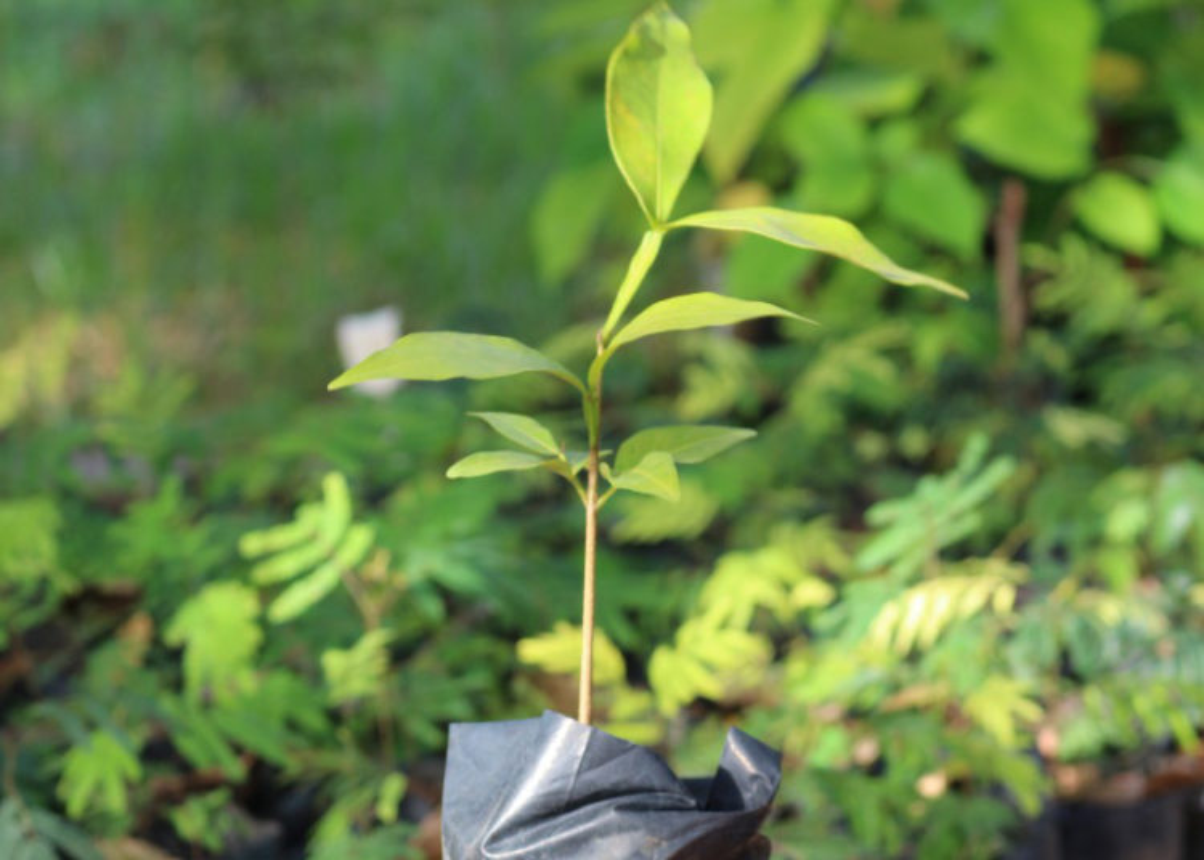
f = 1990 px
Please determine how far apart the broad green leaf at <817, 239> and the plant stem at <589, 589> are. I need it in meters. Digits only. 0.100
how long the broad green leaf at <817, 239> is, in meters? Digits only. 0.065
